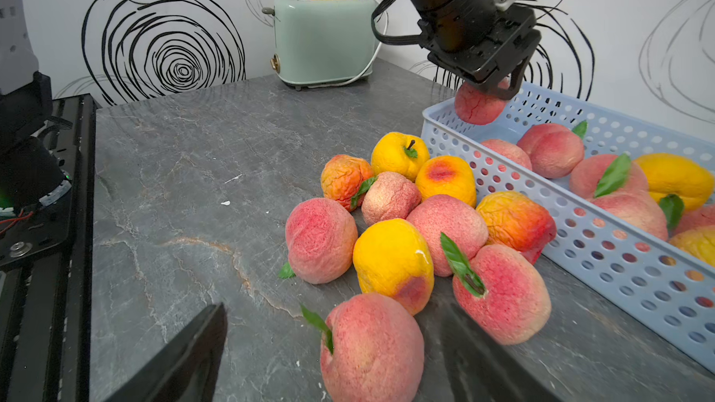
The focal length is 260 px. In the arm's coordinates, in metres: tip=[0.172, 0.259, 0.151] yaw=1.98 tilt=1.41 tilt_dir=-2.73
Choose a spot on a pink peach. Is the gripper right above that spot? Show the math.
Pink peach: at (479, 106)
Going straight down, the gripper lands: below the image
Gap right in the image ≈ 0.179 m
Gap up in the image ≈ 0.257 m
Image right, in the arm's axes = (cos(yaw), sin(yaw)) = (cos(1.98), sin(1.98)) = (-0.398, 0.917)
Image up, in the arm's axes = (-sin(yaw), cos(yaw)) = (-0.917, -0.398)
Move = gap right * image right + gap up * image up = 0.179 * (-0.398, 0.917) + 0.257 * (-0.917, -0.398) = (-0.307, 0.062) m
Target = tip + move = (0.172, 0.259) + (-0.307, 0.062) = (-0.135, 0.321) m
Length of the move = sqrt((-0.307)^2 + 0.062^2) = 0.313 m
Lined up (within 0.02 m)? 0.313 >= 0.02, so no
